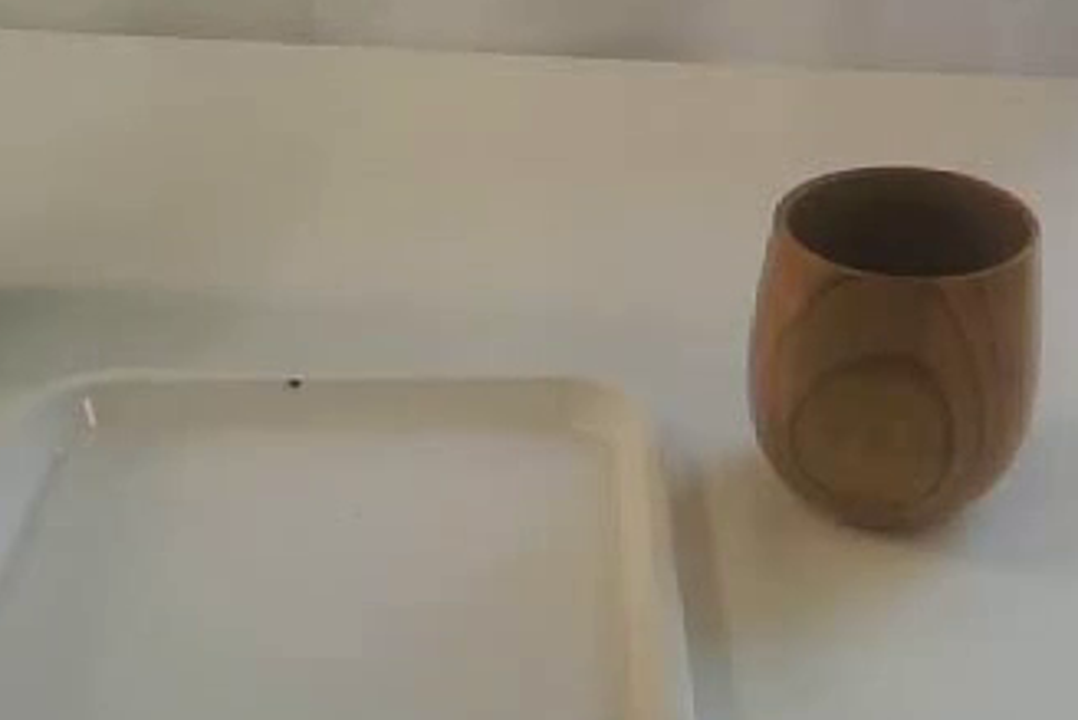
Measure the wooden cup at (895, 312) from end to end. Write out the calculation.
Actual size ≈ 10.5 cm
Edges: (895, 169), (895, 537)
Apparent size = 537 − 169 = 368 px
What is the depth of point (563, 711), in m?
0.39
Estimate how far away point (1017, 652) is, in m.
0.41
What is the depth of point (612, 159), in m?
0.67
